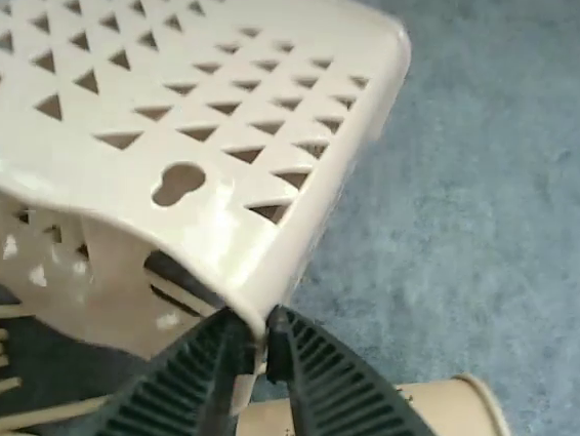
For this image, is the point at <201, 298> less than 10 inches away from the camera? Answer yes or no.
Yes.
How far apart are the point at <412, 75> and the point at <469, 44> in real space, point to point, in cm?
About 5.5 centimeters.
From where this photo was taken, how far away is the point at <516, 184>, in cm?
About 26.8 centimeters.
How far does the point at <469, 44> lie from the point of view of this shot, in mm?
About 318 millimeters.
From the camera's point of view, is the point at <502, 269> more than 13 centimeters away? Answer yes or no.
Yes.
